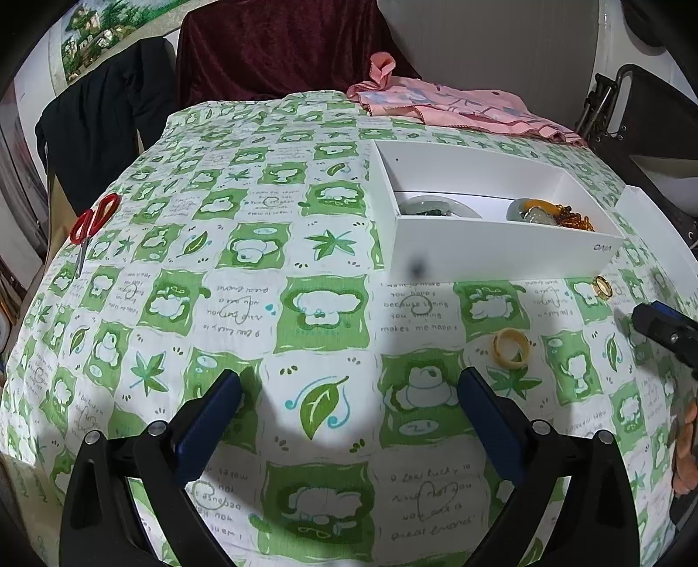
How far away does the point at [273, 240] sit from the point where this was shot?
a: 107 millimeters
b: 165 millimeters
b: 165 millimeters
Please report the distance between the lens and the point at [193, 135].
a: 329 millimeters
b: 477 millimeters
a: 329 millimeters
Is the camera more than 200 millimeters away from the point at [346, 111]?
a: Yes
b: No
a: Yes
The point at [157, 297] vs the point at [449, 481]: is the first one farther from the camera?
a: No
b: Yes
b: Yes
